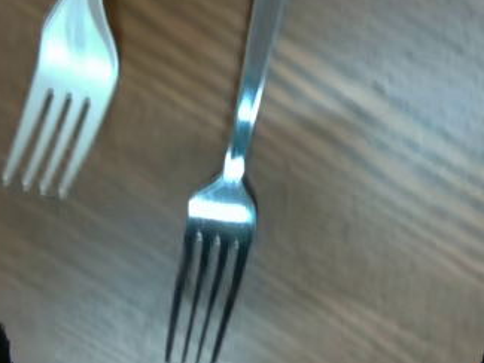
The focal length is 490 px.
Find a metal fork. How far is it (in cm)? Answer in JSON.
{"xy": [78, 64], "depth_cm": 15.9}
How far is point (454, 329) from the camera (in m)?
0.179
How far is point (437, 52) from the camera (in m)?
0.157
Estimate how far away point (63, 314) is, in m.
0.182
